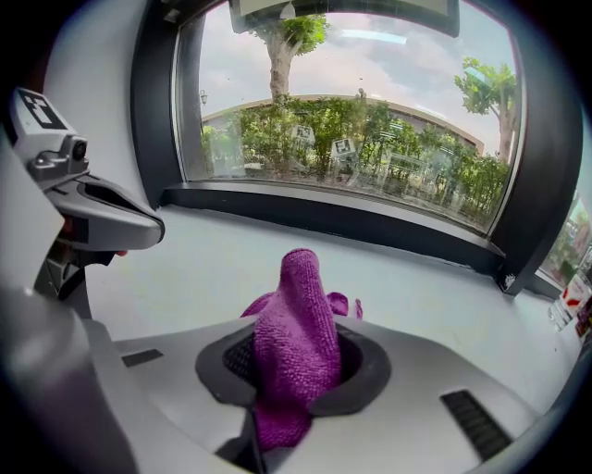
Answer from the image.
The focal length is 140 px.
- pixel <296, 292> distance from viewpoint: 8.7cm
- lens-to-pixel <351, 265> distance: 17.1cm
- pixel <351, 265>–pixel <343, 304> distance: 5.8cm
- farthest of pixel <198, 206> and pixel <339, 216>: pixel <198, 206>
